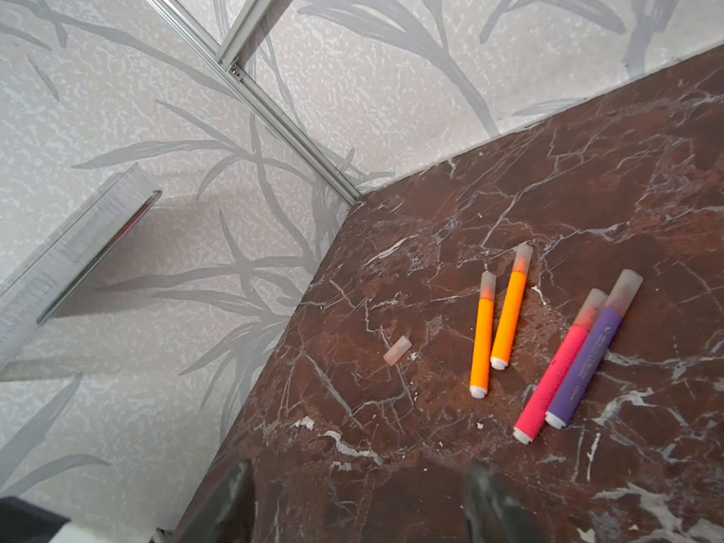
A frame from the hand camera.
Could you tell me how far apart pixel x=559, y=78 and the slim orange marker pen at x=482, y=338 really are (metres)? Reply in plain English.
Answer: A straight line from pixel x=559, y=78 to the slim orange marker pen at x=482, y=338 would be 0.383 m long.
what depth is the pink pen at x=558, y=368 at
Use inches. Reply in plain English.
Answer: Seen from the camera, the pink pen at x=558, y=368 lies at a depth of 12.4 in.
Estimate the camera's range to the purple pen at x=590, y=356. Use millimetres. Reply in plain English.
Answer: The purple pen at x=590, y=356 has a depth from the camera of 304 mm.
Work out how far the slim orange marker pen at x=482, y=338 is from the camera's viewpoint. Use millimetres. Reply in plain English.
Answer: The slim orange marker pen at x=482, y=338 has a depth from the camera of 387 mm.
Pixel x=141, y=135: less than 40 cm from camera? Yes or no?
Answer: No
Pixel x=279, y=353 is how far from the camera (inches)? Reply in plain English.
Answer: Pixel x=279, y=353 lies at roughly 28.3 in from the camera.
